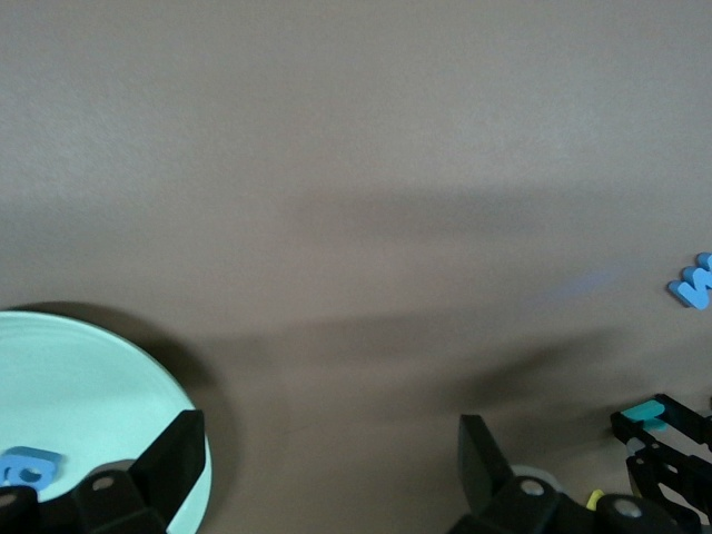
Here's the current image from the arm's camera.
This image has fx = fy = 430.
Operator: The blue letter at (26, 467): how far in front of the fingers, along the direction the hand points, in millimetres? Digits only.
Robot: 85
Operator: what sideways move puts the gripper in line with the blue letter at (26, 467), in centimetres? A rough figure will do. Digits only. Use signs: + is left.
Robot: +19
